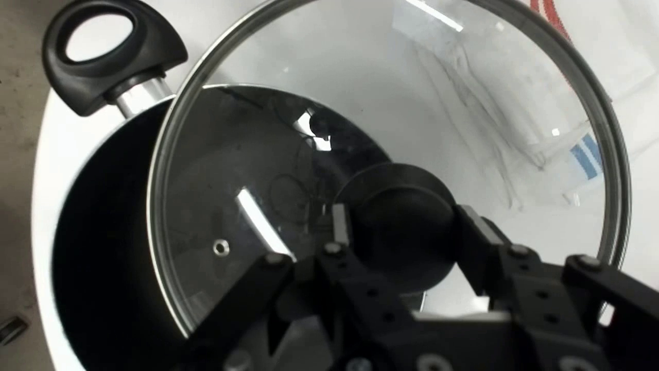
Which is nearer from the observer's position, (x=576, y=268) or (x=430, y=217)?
(x=576, y=268)

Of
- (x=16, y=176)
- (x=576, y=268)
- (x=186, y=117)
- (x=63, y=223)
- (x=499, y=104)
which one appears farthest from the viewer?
(x=16, y=176)

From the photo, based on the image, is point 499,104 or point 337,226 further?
point 499,104

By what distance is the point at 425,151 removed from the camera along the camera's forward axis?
1.176 feet

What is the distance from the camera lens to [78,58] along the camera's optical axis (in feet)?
1.05

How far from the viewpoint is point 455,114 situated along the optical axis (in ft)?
1.15

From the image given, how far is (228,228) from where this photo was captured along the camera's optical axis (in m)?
0.22

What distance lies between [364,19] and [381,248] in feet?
0.85

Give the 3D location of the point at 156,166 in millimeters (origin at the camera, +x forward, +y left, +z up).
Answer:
(210, 97, 12)

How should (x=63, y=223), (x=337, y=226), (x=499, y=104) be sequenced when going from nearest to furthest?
(x=337, y=226) < (x=63, y=223) < (x=499, y=104)

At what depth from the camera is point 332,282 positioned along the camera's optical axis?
109 mm

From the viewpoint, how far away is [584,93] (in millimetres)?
192

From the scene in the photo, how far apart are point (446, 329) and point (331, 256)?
0.141ft

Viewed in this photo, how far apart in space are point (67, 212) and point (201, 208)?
0.10 m

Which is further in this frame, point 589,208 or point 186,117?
point 589,208

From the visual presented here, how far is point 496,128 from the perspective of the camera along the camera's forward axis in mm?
347

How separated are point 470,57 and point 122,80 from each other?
275 mm

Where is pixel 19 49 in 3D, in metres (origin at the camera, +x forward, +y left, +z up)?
(1.081, 0.889, 0.392)

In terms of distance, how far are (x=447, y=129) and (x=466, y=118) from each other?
20 millimetres

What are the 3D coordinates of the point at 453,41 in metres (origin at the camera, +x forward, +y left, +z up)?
(0.336, -0.109, 0.129)

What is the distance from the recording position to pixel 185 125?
0.21 m

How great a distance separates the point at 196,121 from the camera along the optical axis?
21.3 centimetres

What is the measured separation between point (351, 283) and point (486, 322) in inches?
1.40
